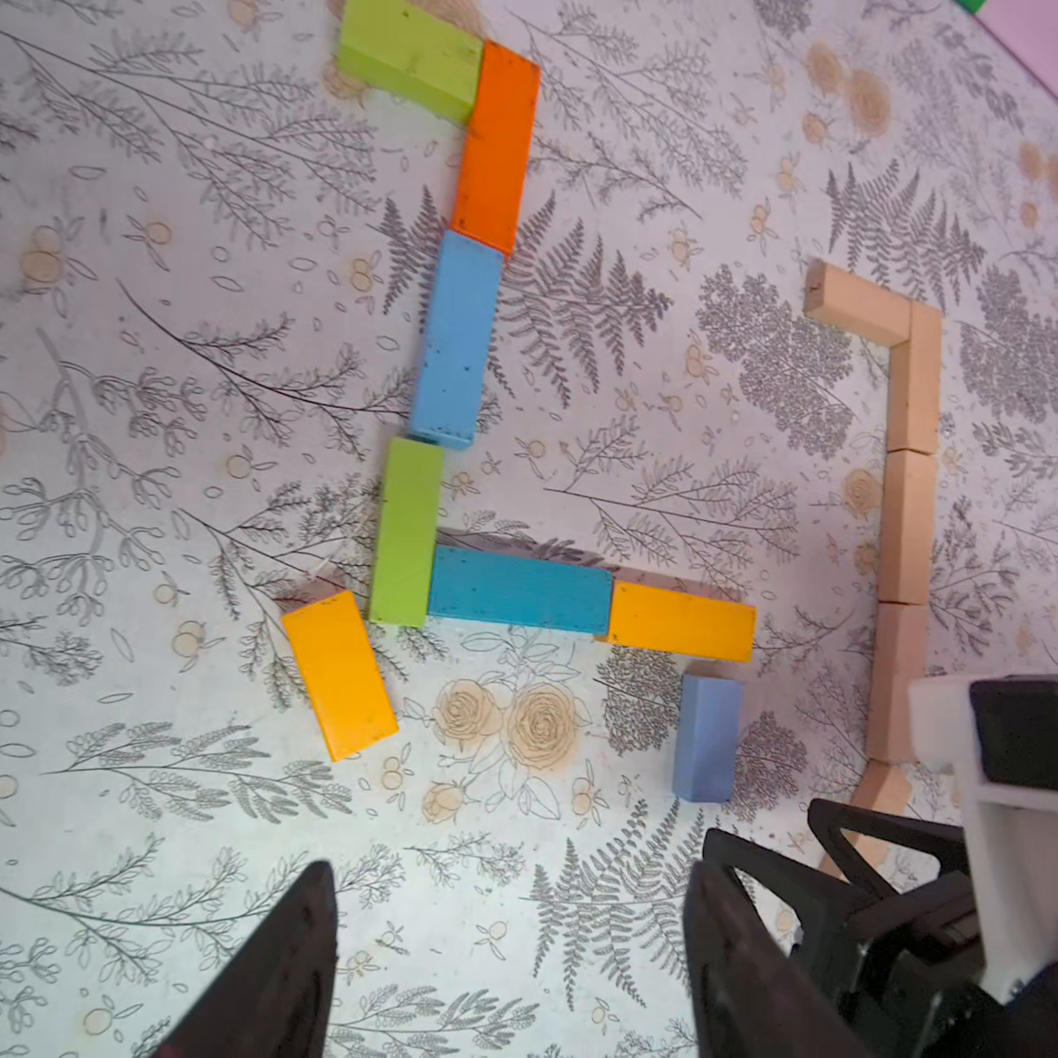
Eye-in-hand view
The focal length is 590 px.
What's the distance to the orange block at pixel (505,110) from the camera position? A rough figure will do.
about 11 inches
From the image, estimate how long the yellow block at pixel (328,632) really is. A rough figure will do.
about 2 inches
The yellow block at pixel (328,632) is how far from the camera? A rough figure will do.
about 9 inches
